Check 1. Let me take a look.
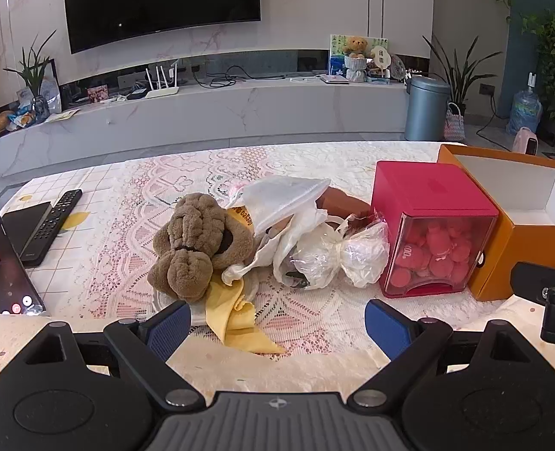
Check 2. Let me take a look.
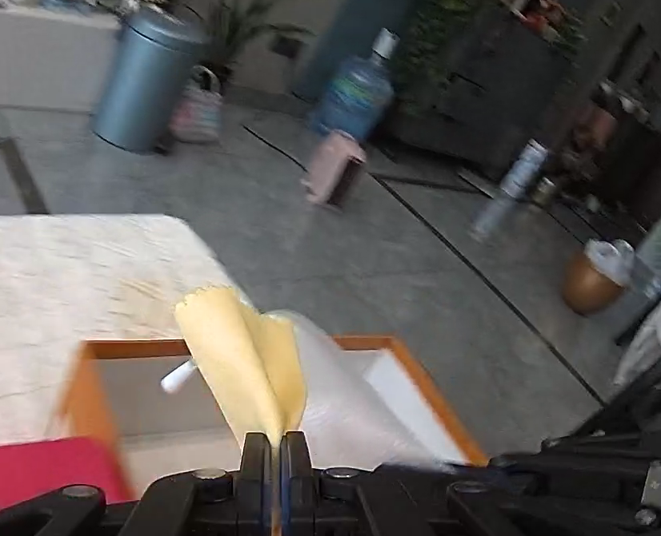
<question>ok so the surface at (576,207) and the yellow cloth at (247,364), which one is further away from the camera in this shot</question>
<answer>The surface at (576,207)</answer>
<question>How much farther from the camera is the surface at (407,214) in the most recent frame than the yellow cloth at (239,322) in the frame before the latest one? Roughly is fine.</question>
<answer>207 cm</answer>
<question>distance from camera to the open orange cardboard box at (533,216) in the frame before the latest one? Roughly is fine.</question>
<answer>Around 46 cm</answer>
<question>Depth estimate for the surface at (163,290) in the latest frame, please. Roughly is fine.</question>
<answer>Around 60 cm</answer>
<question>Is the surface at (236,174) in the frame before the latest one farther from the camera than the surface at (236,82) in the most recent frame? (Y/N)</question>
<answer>N</answer>
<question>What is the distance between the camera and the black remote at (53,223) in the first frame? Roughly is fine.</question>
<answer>Around 46 cm</answer>
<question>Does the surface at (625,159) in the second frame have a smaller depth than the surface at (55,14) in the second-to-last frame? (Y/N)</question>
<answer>N</answer>
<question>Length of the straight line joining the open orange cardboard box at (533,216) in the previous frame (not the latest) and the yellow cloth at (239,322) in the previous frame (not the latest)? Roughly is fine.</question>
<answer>Around 55 cm</answer>
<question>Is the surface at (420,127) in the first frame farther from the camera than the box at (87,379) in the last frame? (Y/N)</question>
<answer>Y</answer>
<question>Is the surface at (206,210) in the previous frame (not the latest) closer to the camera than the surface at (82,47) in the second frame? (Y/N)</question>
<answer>Y</answer>
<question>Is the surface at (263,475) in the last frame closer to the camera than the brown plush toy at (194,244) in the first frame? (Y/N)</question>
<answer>Y</answer>
